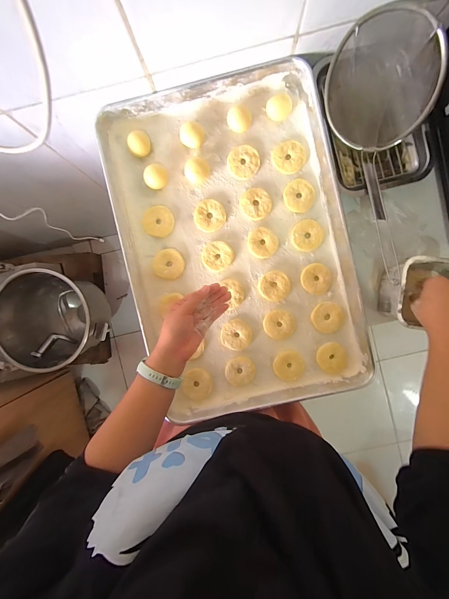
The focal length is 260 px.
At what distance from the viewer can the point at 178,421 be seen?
1.626 ft

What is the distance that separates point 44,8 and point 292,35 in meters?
0.354

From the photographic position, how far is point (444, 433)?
0.327 metres

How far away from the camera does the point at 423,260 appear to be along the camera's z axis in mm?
432

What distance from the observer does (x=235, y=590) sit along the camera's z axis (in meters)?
0.154

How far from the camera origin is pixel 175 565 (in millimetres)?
163

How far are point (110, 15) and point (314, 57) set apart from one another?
1.139 feet

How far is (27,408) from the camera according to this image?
2.991ft

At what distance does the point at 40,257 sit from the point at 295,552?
1.345 m

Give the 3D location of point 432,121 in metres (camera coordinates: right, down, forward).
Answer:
(0.379, -0.324, 0.479)

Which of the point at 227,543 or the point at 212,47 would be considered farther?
the point at 212,47

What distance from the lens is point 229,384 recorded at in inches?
20.80

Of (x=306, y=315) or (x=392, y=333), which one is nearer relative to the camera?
(x=306, y=315)

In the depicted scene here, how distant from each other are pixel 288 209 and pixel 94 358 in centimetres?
104.7

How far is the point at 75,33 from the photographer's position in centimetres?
35.1

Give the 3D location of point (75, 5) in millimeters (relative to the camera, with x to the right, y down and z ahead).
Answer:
(-179, -353, 317)

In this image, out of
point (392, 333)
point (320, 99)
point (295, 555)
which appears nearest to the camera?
point (295, 555)

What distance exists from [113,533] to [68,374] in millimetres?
1169

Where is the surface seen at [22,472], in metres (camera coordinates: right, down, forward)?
(-0.596, 0.509, 0.776)

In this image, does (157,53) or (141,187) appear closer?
(157,53)

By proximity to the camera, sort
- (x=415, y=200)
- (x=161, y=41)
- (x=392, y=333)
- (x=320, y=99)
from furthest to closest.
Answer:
(x=392, y=333), (x=415, y=200), (x=320, y=99), (x=161, y=41)

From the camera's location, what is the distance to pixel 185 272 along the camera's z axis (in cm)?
52.6

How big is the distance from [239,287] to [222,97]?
14.18 inches
